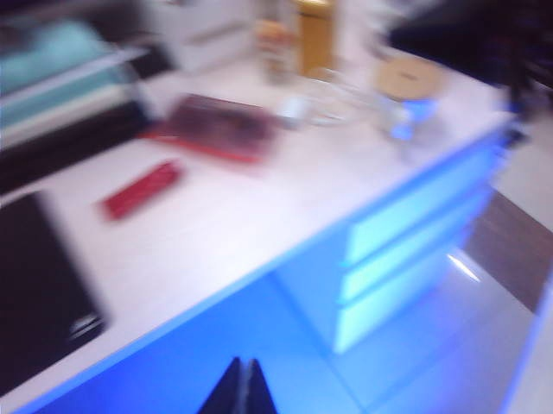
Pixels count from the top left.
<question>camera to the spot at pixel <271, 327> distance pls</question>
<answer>49.8 in from the camera.</answer>
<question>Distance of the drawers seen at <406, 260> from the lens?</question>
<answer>Its depth is about 35.0 in.</answer>
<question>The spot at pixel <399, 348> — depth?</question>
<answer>I'd say 47.8 in.</answer>
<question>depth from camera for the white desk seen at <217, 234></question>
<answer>Roughly 20.8 in.</answer>
